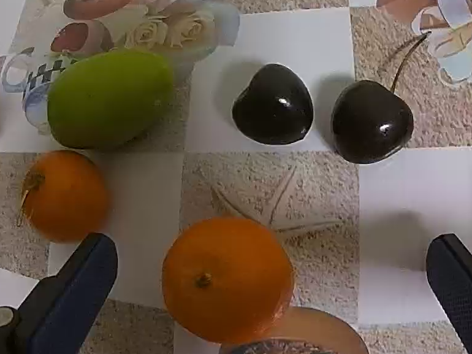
The dark fruit at 272,111, as compared with the green fruit at 109,97, is found further to the right in the image.
direction to move the orange at 228,277 to reach the green fruit at 109,97, left or right: left
Along the image's vertical axis, the green fruit at 109,97 is displaced from the orange at 228,277 in this direction: up.
the on-screen vertical direction for getting the orange at 228,277 to the dark fruit at 272,111 is up
